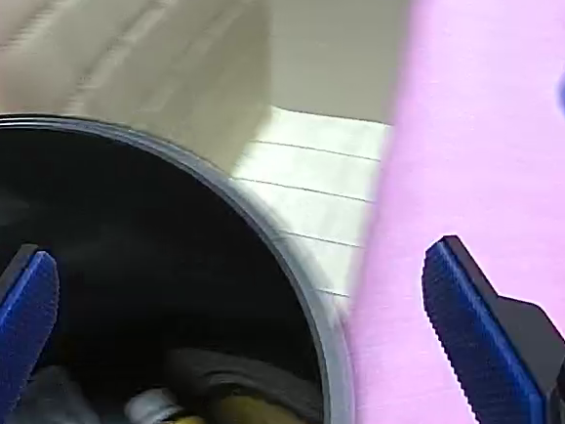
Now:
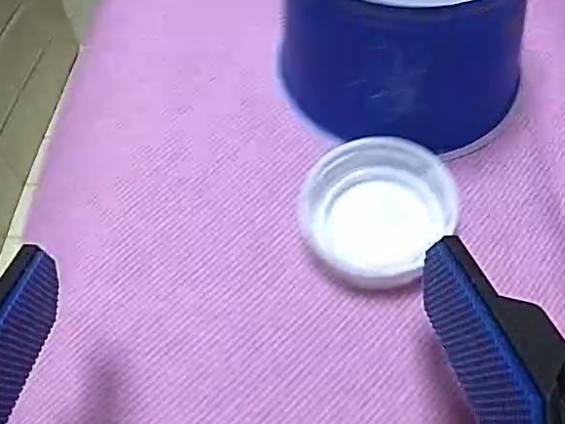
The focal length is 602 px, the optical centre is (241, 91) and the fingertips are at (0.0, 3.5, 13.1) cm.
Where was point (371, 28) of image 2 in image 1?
out of view
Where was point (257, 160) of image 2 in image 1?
[552, 150]
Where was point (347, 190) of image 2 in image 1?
out of view
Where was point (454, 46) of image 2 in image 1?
out of view
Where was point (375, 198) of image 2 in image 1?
out of view
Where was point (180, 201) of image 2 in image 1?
[508, 169]
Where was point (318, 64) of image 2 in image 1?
out of view
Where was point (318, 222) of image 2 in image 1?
out of view
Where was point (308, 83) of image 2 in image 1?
out of view
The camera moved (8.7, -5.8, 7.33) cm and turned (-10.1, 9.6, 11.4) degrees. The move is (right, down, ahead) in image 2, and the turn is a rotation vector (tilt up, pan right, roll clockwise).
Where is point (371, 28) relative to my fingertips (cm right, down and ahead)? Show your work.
Same point in image 1: out of view, so can't triangulate
Depth ≈ 14.4 cm
Right of the camera = (x − centre x) × depth ÷ focal length = (371 − 241) × 14.4 ÷ 602 = 3.1 cm
Down from the camera = (y − centre y) × depth ÷ focal length = (28 − 91) × 14.4 ÷ 602 = -1.5 cm
Offset = (right, down, depth) − fingertips = (3.1, -1.5, 14.4) − (0.0, 3.5, 13.1) = (3.1, -5.0, 1.3) cm
Between the fingers? no
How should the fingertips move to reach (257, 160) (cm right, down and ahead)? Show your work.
Same point in image 1: (552, 150)
Lens distortion: too large to triangulate
Depth ≈ 17.5 cm
Right of the camera = (x − centre x) × depth ÷ focal length = (257 − 241) × 17.5 ÷ 602 = 0.5 cm
Down from the camera = (y − centre y) × depth ÷ focal length = (160 − 91) × 17.5 ÷ 602 = 2.0 cm
Offset = (right, down, depth) − fingertips = (0.5, 2.0, 17.5) − (0.0, 3.5, 13.1) = (0.5, -1.5, 4.4) cm
Between the fingers? no
